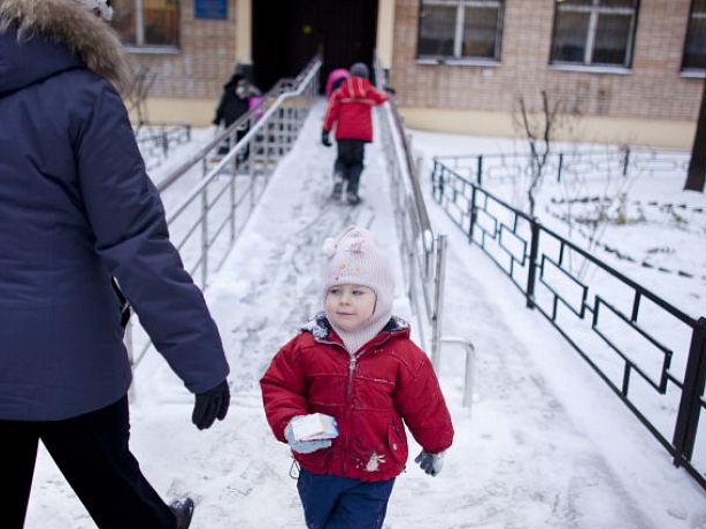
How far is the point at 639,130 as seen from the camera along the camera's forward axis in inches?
626

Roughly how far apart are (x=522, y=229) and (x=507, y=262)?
5.89ft

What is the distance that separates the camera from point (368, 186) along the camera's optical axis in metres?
7.97

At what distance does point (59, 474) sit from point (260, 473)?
753 mm

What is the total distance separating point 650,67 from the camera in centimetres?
1565

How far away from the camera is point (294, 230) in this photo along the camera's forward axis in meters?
6.30

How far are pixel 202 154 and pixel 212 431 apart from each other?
281cm

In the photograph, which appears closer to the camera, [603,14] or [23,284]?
[23,284]

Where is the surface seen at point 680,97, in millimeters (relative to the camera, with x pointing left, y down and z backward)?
(-7245, -3701, -15824)

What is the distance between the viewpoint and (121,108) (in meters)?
1.50

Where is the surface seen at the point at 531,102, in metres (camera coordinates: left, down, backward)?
(-3.90, -3.52, -15.57)

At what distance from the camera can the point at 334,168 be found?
792 cm

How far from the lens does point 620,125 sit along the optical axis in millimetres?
15927

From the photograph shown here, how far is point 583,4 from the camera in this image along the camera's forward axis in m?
15.5

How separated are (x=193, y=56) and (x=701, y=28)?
10954mm

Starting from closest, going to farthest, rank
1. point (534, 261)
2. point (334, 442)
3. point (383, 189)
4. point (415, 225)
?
1. point (334, 442)
2. point (415, 225)
3. point (534, 261)
4. point (383, 189)

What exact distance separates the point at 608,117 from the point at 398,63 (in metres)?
4.85

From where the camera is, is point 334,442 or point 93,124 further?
point 334,442

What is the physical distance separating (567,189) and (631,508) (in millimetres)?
9327

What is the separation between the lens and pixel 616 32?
619 inches

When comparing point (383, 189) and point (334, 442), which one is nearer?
point (334, 442)

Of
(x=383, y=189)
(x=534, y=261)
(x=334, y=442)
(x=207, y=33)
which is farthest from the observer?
(x=207, y=33)

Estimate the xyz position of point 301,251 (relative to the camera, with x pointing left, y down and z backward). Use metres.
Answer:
(0.41, -0.11, -5.73)
